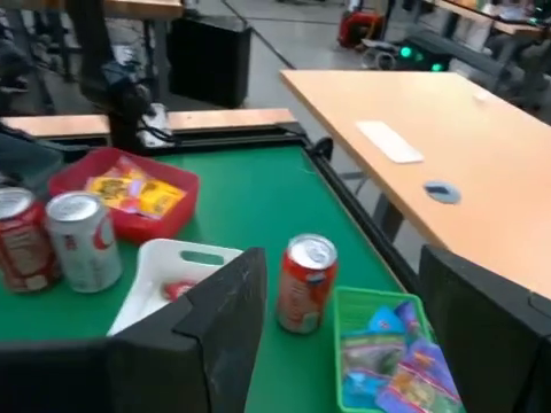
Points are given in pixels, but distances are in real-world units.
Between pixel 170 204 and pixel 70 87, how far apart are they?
2.386m

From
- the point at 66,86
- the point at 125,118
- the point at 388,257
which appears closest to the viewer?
the point at 388,257

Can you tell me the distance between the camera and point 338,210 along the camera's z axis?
2.234 ft

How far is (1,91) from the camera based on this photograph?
1.573 feet

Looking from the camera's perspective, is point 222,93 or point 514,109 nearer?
point 514,109

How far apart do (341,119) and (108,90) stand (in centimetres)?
53.6

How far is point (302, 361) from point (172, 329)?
0.419 meters

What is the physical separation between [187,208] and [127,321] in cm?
21.0

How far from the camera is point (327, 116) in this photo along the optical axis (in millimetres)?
941

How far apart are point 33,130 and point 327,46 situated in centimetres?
390.5

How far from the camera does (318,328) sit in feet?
1.579

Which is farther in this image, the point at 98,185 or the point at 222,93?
the point at 222,93

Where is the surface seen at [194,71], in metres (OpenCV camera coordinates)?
(-0.560, -0.944, 2.659)

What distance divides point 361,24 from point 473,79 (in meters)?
1.693

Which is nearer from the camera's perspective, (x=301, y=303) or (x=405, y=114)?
(x=301, y=303)

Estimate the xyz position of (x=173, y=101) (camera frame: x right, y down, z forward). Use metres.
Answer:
(-0.697, -0.728, 2.645)

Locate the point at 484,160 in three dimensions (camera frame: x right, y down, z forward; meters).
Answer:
(0.505, -0.112, 0.859)

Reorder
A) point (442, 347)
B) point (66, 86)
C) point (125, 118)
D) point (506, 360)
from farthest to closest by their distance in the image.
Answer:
1. point (66, 86)
2. point (125, 118)
3. point (442, 347)
4. point (506, 360)

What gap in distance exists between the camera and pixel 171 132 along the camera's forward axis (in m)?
0.797

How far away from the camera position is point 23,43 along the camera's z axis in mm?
1687

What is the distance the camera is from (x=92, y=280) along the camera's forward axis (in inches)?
18.58

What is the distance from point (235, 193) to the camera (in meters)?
0.686

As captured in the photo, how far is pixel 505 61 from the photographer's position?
293.5 cm
